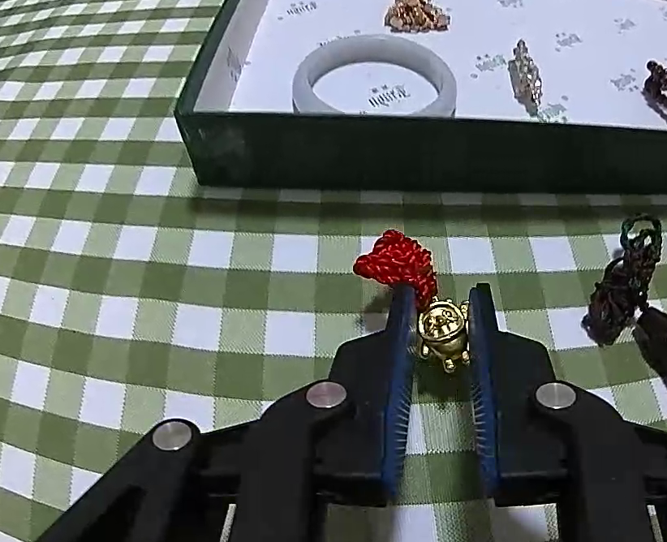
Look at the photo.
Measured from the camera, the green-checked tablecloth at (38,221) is 0.174 meters away.
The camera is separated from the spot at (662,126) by 0.191 meters.
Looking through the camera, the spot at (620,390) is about 0.131 meters away.
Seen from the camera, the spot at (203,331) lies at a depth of 0.149 meters.
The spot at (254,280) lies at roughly 0.159 meters from the camera.
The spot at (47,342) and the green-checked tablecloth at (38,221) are 0.054 meters apart.
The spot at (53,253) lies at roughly 0.165 meters from the camera.
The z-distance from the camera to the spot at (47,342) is 0.147 meters.
